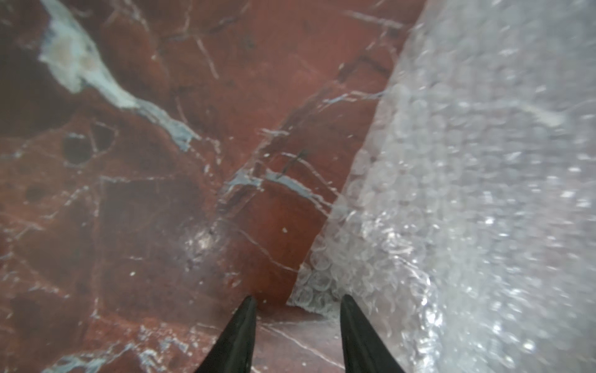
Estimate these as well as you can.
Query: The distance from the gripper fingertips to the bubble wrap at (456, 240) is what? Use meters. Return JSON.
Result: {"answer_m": 0.079}
